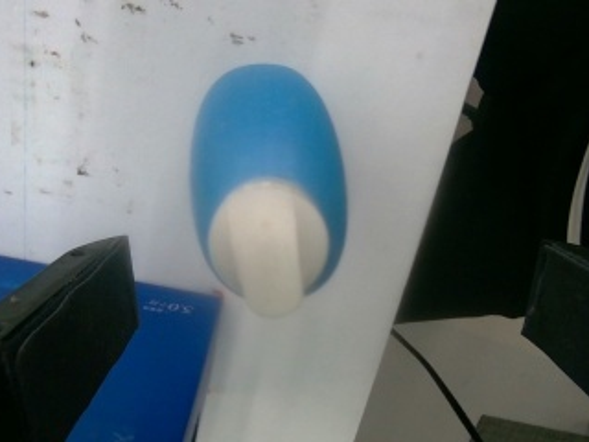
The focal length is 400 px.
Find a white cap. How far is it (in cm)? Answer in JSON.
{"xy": [267, 249], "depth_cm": 10.2}
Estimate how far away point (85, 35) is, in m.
0.260
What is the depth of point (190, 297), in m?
0.306
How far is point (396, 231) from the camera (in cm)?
30.7
